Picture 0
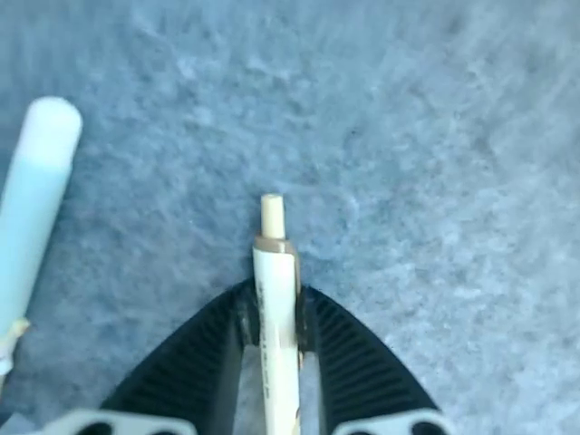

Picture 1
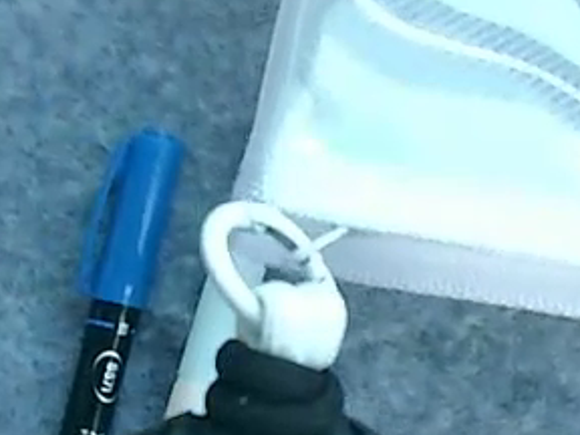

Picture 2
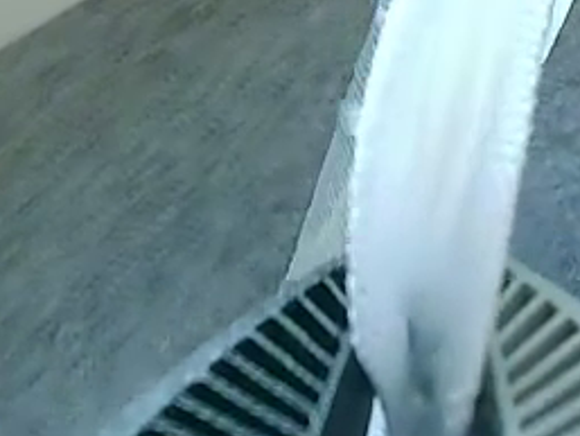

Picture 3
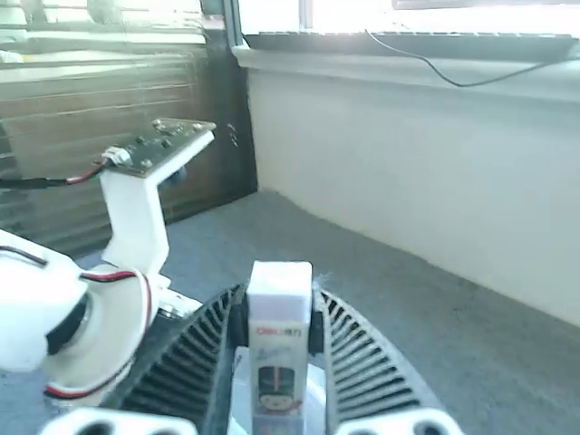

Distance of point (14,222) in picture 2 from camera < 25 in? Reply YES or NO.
YES.
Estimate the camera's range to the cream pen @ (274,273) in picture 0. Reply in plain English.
That's 4.2 in.
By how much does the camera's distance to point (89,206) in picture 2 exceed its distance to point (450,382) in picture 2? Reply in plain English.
Roughly 10.7 in.
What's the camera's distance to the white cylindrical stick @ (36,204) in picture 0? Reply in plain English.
The white cylindrical stick @ (36,204) in picture 0 sits about 3.9 in away.
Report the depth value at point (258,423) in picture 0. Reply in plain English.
I'd say 5.3 in.
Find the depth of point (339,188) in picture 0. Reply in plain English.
About 4.1 in from the camera.
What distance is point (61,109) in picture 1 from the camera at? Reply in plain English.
8.7 in.
